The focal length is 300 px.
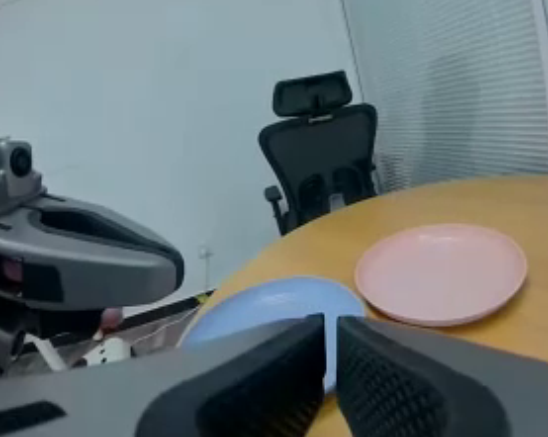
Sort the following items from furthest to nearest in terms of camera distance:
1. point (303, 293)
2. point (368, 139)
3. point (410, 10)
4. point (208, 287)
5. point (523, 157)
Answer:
point (208, 287) > point (368, 139) > point (410, 10) > point (523, 157) > point (303, 293)

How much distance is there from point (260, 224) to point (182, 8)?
141.9 centimetres

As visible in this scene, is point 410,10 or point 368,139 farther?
point 368,139

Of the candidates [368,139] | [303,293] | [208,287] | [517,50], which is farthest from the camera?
[208,287]

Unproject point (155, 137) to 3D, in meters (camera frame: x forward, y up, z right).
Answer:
(1.701, 0.458, -0.711)

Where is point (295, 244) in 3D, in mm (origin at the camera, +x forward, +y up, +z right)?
(714, -62, 51)

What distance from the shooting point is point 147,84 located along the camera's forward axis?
63.19 inches

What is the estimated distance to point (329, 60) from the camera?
1.676 meters

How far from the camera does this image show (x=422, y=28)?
969 millimetres

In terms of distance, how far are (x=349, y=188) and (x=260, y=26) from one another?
1129 mm

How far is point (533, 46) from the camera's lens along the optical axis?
56.9cm

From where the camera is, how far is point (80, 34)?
57.33 inches

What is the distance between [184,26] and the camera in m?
1.536

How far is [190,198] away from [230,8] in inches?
46.53

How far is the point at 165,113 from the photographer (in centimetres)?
167.0

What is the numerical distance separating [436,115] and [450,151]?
0.548 feet

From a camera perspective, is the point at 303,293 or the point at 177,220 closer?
the point at 303,293

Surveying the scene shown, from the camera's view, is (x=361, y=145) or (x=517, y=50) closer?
(x=517, y=50)

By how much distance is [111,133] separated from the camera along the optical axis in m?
1.653

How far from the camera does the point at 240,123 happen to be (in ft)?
5.737

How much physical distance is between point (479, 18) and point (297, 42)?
45.89 inches

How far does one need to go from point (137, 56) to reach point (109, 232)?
178.9 cm

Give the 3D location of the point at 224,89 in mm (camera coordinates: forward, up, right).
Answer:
(1675, 750, -311)
